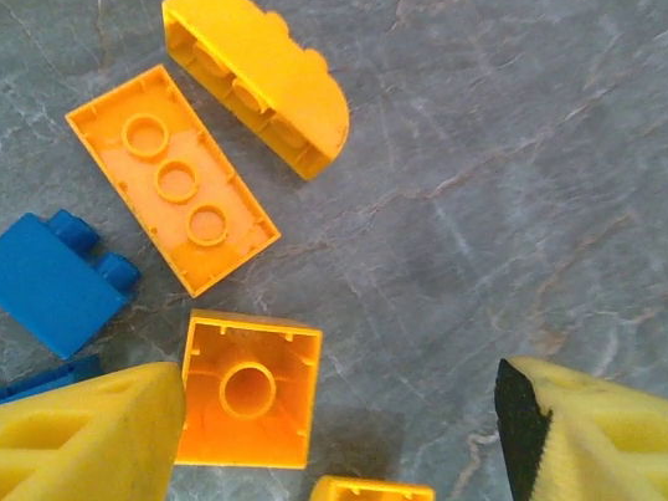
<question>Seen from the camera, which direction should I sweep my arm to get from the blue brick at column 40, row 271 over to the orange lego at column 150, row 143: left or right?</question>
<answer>right</answer>
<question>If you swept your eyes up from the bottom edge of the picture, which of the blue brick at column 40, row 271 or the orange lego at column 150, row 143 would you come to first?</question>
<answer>the blue brick</answer>
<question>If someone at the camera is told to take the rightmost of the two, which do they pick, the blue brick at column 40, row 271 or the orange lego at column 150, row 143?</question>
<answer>the orange lego</answer>
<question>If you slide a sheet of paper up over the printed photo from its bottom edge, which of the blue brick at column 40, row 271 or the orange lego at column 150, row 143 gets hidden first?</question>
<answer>the blue brick</answer>
